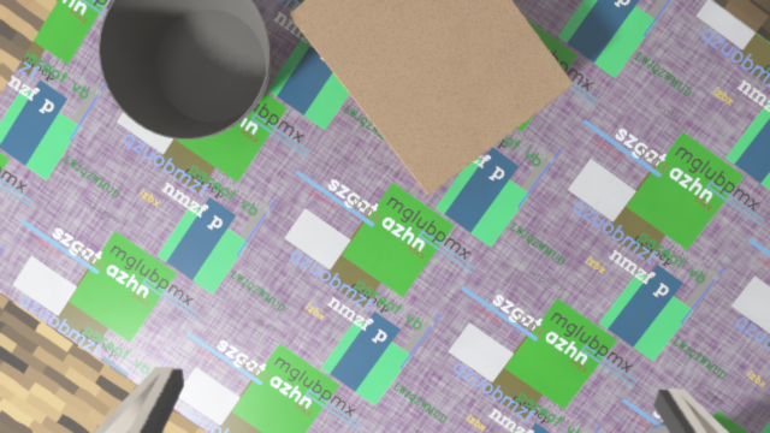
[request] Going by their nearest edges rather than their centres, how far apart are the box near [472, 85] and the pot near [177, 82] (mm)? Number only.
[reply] 18
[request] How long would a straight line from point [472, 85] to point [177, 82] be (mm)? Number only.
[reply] 226
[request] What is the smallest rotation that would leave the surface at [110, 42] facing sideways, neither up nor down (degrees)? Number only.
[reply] 9
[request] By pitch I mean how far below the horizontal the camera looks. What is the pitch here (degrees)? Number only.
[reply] 84
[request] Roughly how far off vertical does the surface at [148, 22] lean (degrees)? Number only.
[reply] 18
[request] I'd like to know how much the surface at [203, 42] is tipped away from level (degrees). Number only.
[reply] 0
